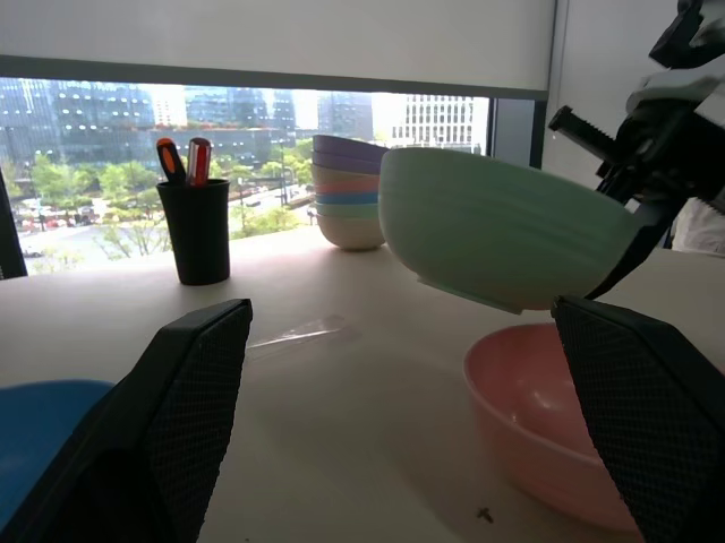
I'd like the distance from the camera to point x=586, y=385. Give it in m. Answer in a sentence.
The distance between the camera and point x=586, y=385 comes out to 0.089 metres.
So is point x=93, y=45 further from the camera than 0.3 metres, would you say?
yes
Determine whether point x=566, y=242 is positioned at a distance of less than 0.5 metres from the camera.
yes
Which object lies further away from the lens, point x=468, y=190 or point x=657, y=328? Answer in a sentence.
Of point x=468, y=190 and point x=657, y=328, the more distant from the viewpoint is point x=468, y=190.
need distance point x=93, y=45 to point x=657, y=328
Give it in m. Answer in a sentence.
The actual distance between point x=93, y=45 and point x=657, y=328 is close to 0.794 metres.
